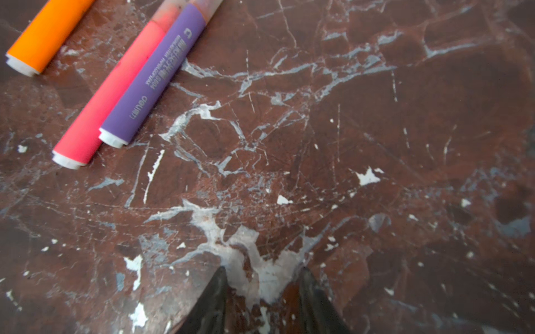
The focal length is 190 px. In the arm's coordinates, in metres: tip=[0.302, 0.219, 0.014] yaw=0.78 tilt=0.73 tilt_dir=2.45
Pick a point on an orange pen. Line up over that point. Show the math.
Orange pen: at (38, 44)
Where the gripper would land: (259, 272)
Gap right in the picture ≈ -0.148 m
Gap up in the picture ≈ 0.134 m
Picture right, in the arm's axes = (cos(yaw), sin(yaw)) = (cos(0.78), sin(0.78)) = (0.711, 0.703)
Picture up, in the arm's axes = (-sin(yaw), cos(yaw)) = (-0.703, 0.711)
Move = gap right × picture right + gap up × picture up = -0.148 × (0.711, 0.703) + 0.134 × (-0.703, 0.711) = (-0.199, -0.009) m
New position = tip + move = (0.302, 0.219) + (-0.199, -0.009) = (0.103, 0.210) m
Distance to move = √((-0.199)² + (-0.009)²) = 0.199 m
Lined up to begin with (within 0.02 m)? 0.199 ≥ 0.02, so no
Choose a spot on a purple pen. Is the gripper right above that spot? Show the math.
Purple pen: at (129, 114)
Where the gripper would land: (259, 272)
Gap right in the picture ≈ -0.075 m
Gap up in the picture ≈ 0.083 m
Picture right, in the arm's axes = (cos(yaw), sin(yaw)) = (cos(0.78), sin(0.78)) = (0.711, 0.703)
Picture up, in the arm's axes = (-sin(yaw), cos(yaw)) = (-0.703, 0.711)
Move = gap right × picture right + gap up × picture up = -0.075 × (0.711, 0.703) + 0.083 × (-0.703, 0.711) = (-0.112, 0.006) m
New position = tip + move = (0.302, 0.219) + (-0.112, 0.006) = (0.190, 0.225) m
Distance to move = √((-0.112)² + 0.006²) = 0.112 m
Lined up (within 0.02 m)? 0.112 ≥ 0.02, so no
